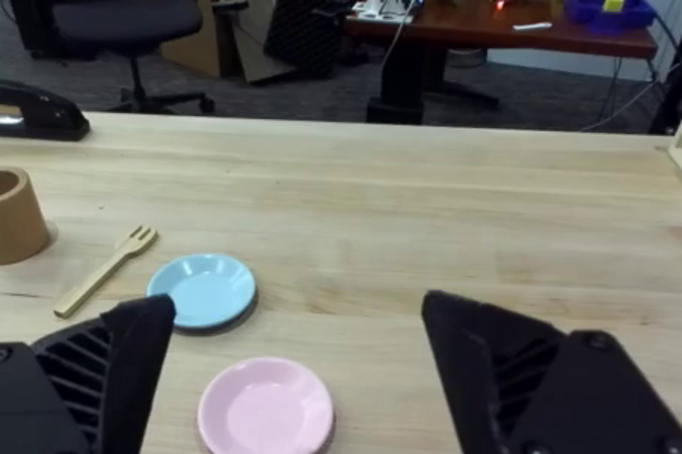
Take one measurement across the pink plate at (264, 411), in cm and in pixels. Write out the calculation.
Real size ≈ 7.9 cm
Edges: (198, 412), (334, 412)
Size in the image = 334 - 198 = 136 px
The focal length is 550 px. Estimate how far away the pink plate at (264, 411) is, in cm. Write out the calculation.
Distance = focal length × real size / size in the image = 550 × 7.9 / 136 = 31.9 cm
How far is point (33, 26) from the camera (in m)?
3.058
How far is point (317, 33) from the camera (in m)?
2.837
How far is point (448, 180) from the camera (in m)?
0.540
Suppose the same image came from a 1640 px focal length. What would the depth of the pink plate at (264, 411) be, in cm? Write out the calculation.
Distance = focal length × real size / size in the image = 1640 × 7.9 / 136 = 95.3 cm
